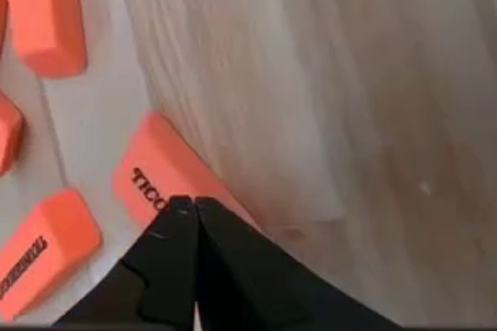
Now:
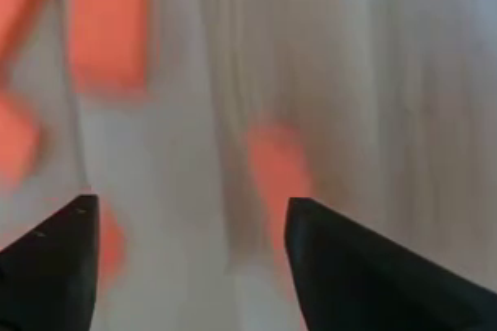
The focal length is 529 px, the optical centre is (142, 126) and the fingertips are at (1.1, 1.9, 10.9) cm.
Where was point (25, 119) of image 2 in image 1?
[2, 115]
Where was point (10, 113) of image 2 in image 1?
out of view
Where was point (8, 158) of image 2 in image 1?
out of view
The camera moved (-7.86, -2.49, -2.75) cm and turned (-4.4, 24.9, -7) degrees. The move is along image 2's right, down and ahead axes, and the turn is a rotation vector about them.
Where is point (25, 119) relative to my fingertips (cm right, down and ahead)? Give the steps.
Match in image 1: (2, 115)
Lens distortion: small
Without the rotation = (2, 115) rotated by (4.4, -24.9, 7) degrees = (-293, 27)
Disparity in x = -293 - 25 = -318 px
Pixels from centre = -293 - 142 = -435 px
Depth = (focal length * move right - pixels from centre * move ahead) / disparity = (529 * (-7.86) - (-435) * (-2.75)) / (-318) = (-4157.94 - 1196.25) / (-318) = -5354.19 / (-318) = 16.8 cm
Right of the camera = (x - centre x) * depth / focal length = (25 - 142) * 16.8 / 529 = -3.7 cm
Down from the camera = (y - centre y) * depth / focal length = (119 - 126) * 16.8 / 529 = -0.2 cm
Offset = (right, down, depth) - fingertips = (-3.7, -0.2, 16.8) - (1.1, 1.9, 10.9) = (-4.8, -2.1, 5.9) cm
Between the fingers? no
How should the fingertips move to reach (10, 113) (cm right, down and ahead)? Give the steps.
Match in image 1: out of view, so can't triangulate
Depth: about 16.9 cm
Right of the camera = (x - centre x) * depth / focal length = (10 - 142) * 16.9 / 529 = -4.2 cm
Down from the camera = (y - centre y) * depth / focal length = (113 - 126) * 16.9 / 529 = -0.4 cm
Offset = (right, down, depth) - fingertips = (-4.2, -0.4, 16.9) - (1.1, 1.9, 10.9) = (-5.3, -2.3, 6.0) cm
Between the fingers? no
